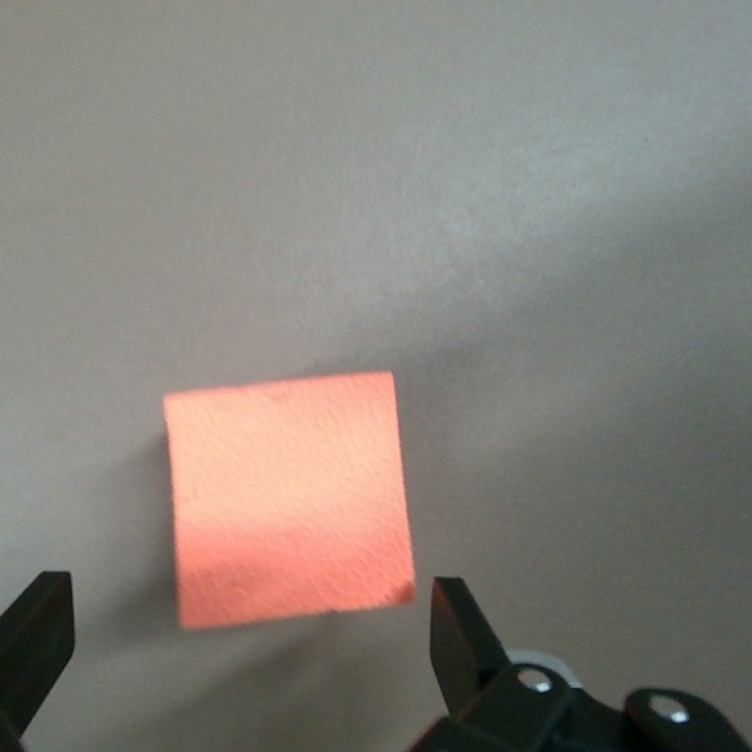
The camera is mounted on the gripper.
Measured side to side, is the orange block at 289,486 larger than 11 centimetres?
no
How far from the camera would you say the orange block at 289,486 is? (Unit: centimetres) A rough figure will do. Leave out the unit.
15
